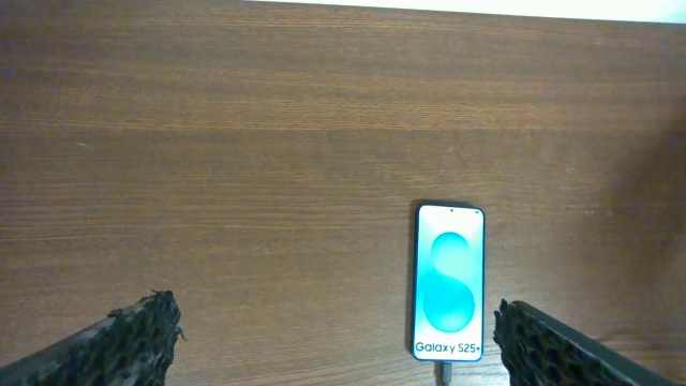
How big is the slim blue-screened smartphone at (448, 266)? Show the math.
Physical span ≈ 15.9 cm
Edge pixels: (447, 361), (450, 205)
Span in the image = sqrt((450 - 447)^2 + (361 - 205)^2) = 156 px
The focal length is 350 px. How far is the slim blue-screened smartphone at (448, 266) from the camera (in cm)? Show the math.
Depth = focal length * physical span / span in the image = 350 * 15.9 / 156 = 35.7 cm
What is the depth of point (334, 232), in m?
0.362
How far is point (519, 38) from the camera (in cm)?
42.9
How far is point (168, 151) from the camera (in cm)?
35.1
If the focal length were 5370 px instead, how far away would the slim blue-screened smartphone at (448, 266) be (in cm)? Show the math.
Depth = focal length * physical span / span in the image = 5370 * 15.9 / 156 = 547.3 cm
